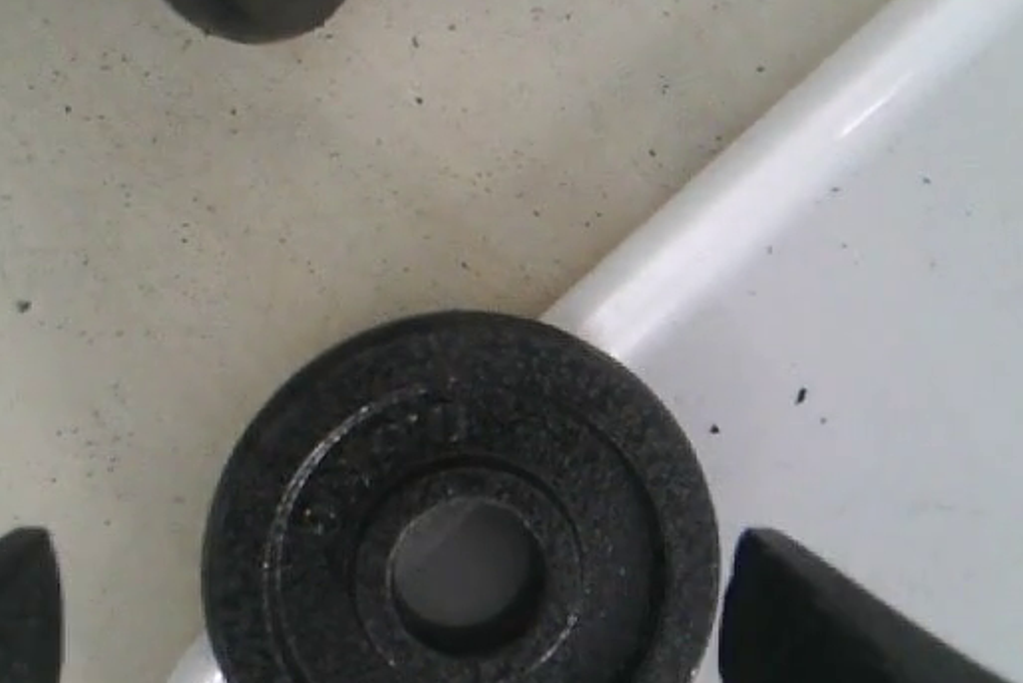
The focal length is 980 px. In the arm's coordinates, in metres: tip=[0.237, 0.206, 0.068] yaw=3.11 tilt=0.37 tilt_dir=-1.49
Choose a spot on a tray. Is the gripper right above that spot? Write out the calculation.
Tray: at (964, 297)
Spot straight below the gripper: (405, 528)
Error right in the image ~ 0.104 m
Error up in the image ~ 0.041 m
Image right, in the arm's axes = (cos(yaw), sin(yaw)) = (cos(3.11), sin(3.11)) = (-1.000, 0.032)
Image up, in the arm's axes = (-sin(yaw), cos(yaw)) = (-0.032, -1.000)
Move = error right * image right + error up * image up = 0.104 * (-1.000, 0.032) + 0.041 * (-0.032, -1.000) = (-0.105, -0.038) m
Target = tip + move = (0.237, 0.206) + (-0.105, -0.038) = (0.132, 0.168) m
Length of the move = sqrt((-0.105)**2 + (-0.038)**2) = 0.112 m
Lined up (within 0.02 m)? 0.112 >= 0.02, so no
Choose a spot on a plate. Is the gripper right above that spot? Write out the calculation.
Plate: at (460, 566)
Spot straight below the gripper: (405, 528)
Error right in the image ~ 0.010 m
Error up in the image ~ -0.011 m
Image right, in the arm's axes = (cos(yaw), sin(yaw)) = (cos(3.11), sin(3.11)) = (-1.000, 0.032)
Image up, in the arm's axes = (-sin(yaw), cos(yaw)) = (-0.032, -1.000)
Move = error right * image right + error up * image up = 0.010 * (-1.000, 0.032) + (-0.011) * (-0.032, -1.000) = (-0.010, 0.011) m
Target = tip + move = (0.237, 0.206) + (-0.010, 0.011) = (0.227, 0.217) m
Length of the move = sqrt((-0.010)**2 + 0.011**2) = 0.015 m
Lined up (within 0.02 m)? 0.015 < 0.02, so yes
